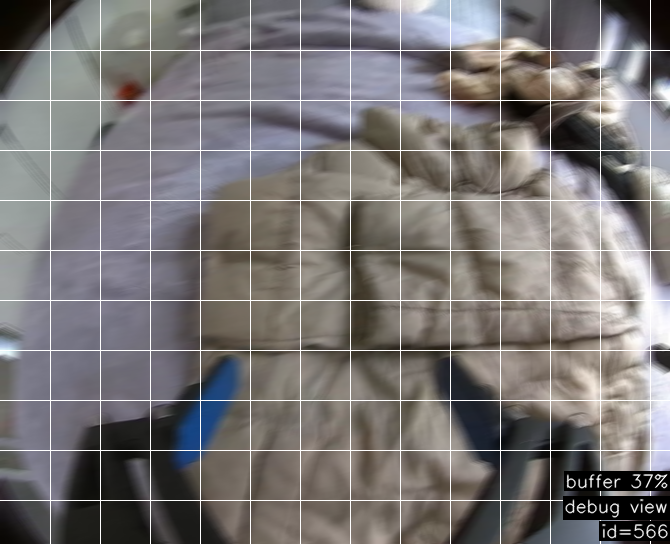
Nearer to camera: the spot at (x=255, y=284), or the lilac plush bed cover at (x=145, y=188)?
The spot at (x=255, y=284)
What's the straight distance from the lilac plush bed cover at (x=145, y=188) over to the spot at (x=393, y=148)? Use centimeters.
Roughly 39.2 centimetres
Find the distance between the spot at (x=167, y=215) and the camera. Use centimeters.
Roughly 29.1 centimetres
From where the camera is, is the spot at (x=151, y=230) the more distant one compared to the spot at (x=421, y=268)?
Yep
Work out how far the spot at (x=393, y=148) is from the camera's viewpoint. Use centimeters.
Roughly 25.1 centimetres
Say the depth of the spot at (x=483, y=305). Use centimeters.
Roughly 17.7 centimetres
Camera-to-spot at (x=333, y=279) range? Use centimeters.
Roughly 20.2 centimetres
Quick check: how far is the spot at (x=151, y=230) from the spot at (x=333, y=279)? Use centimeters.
Roughly 27.5 centimetres
